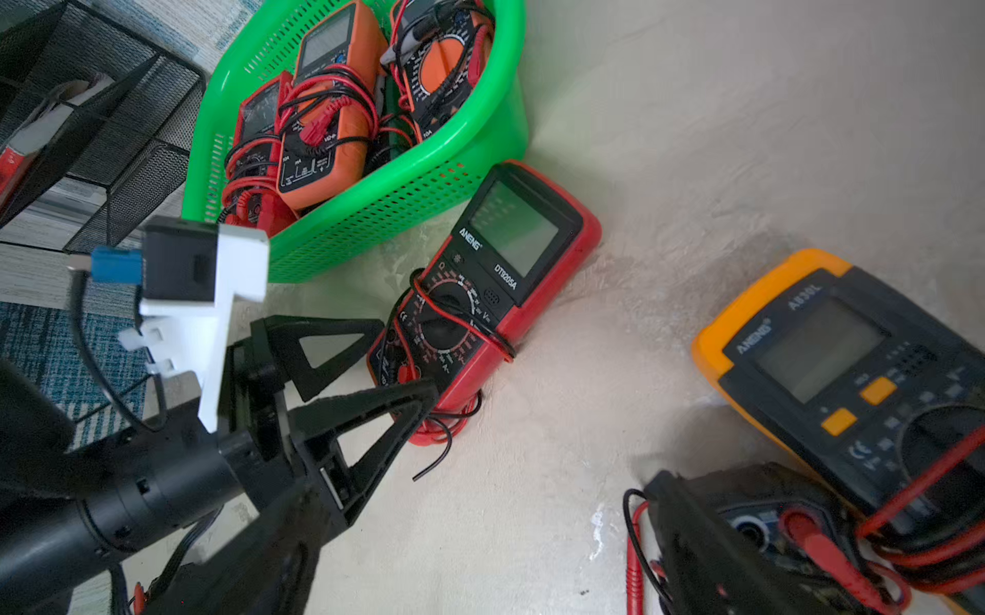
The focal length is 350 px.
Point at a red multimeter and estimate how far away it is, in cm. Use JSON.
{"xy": [525, 238], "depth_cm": 21.3}
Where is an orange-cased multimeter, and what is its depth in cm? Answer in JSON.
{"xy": [330, 114], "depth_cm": 26.6}
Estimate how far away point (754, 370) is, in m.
0.145
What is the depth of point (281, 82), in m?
0.330
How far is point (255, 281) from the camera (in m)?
0.168
